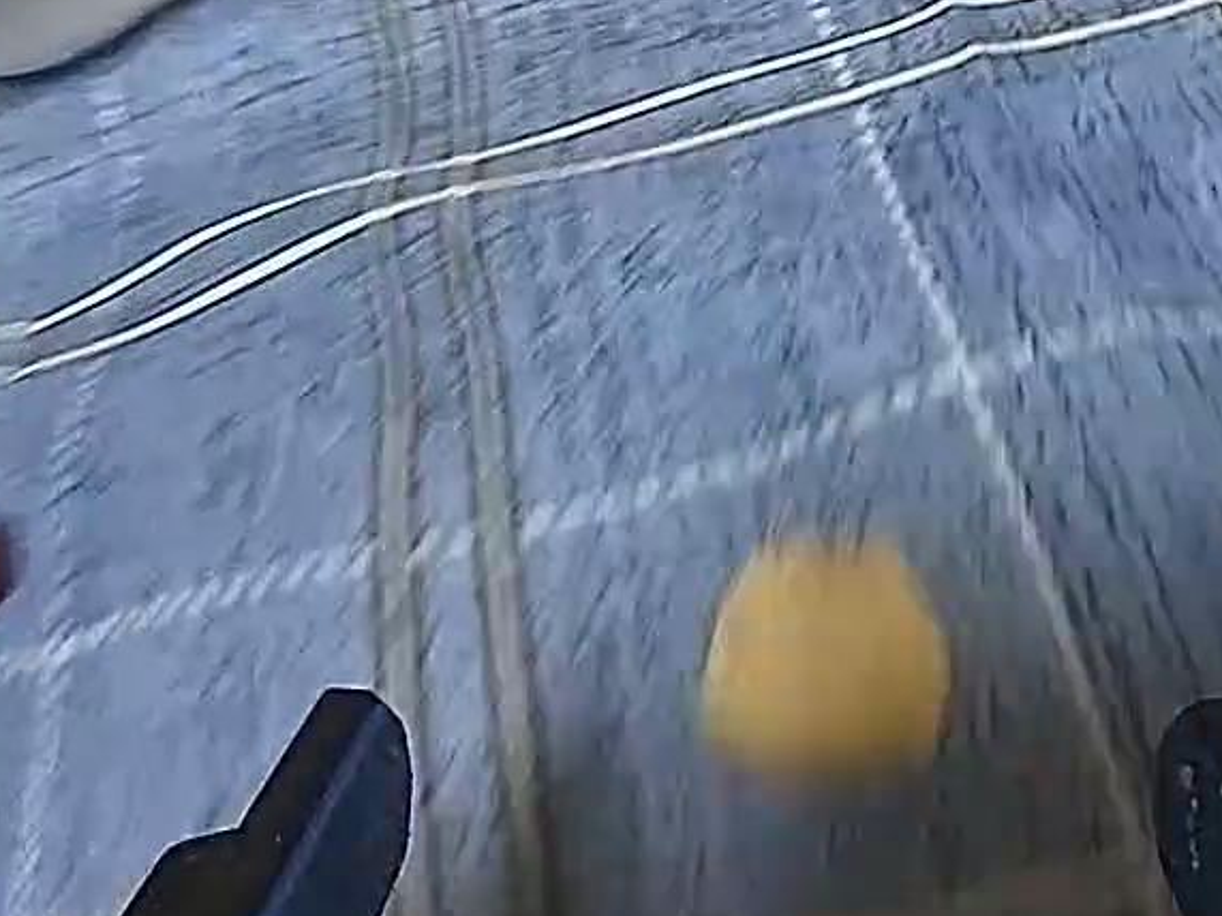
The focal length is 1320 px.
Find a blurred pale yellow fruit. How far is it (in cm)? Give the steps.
Location: (825, 658)
Opposite edges: (705, 657), (951, 657)
Apparent span = 951 - 705 = 246 px
Physical span ≈ 2.8 cm
Distance from the camera = focal length · physical span / apparent span = 1320 · 2.8 / 246 = 15.0 cm
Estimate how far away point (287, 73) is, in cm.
26.6
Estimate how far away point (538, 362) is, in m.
0.200
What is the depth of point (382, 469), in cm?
19.5
